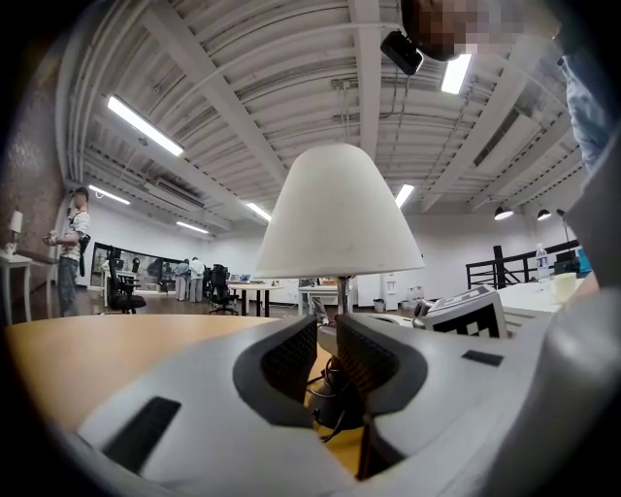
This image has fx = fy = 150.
Estimate the real-world distance between the surface at x=219, y=204 and the surface at x=253, y=187. Reply in plain English. Answer: I'd say 4.3 feet.
Estimate the real-world distance between the surface at x=399, y=143 and the surface at x=253, y=132. Reply in plain English. Answer: I'd say 7.0 feet.
Estimate the real-world distance between the surface at x=446, y=171 and the surface at x=250, y=183. Reply in plain English. Answer: I'd say 13.4 feet.
If I'm looking through this camera, how far away is the surface at x=250, y=183? Reply in plain English. Answer: About 9.4 feet from the camera.
